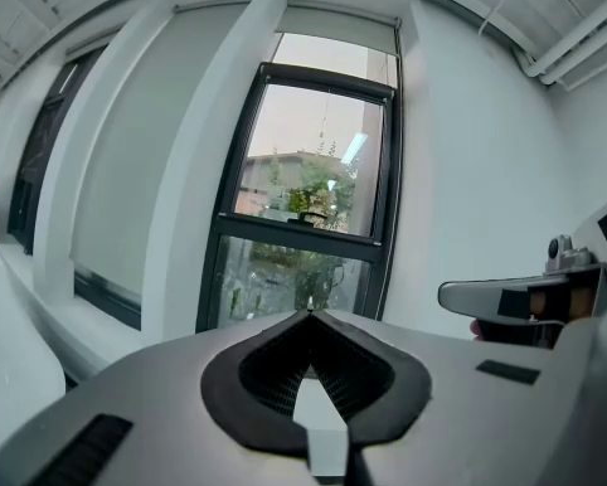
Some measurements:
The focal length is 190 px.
Point <341, 106> has a depth from the camera of 82.3 cm.
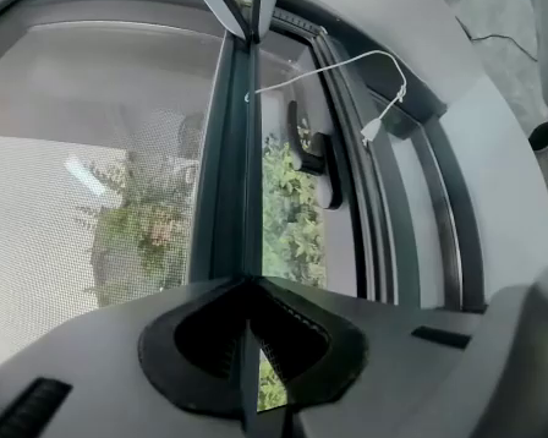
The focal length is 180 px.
The bar at <231, 142> has a depth from the camera of 12.4 cm.
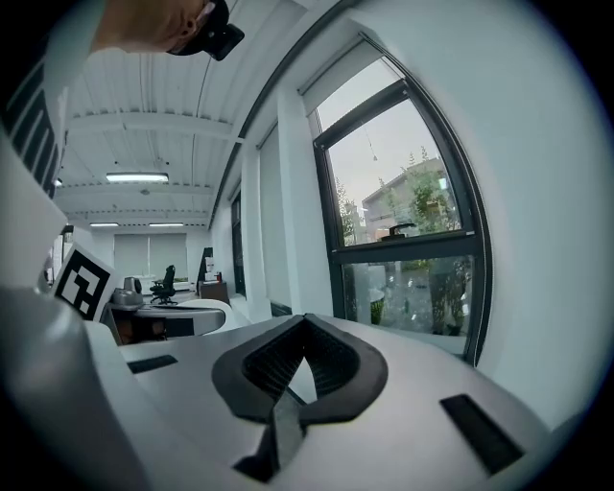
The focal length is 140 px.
Point <218, 276> has a depth from the camera of 260.1 cm.
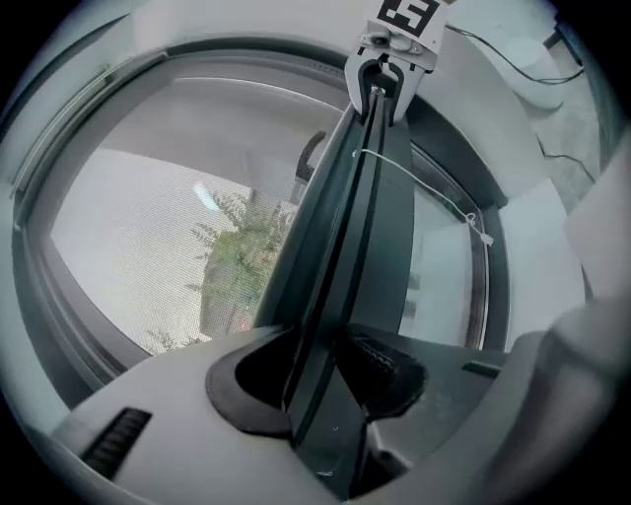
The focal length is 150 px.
Point <423, 130> has a depth from the camera of 30.9 cm.
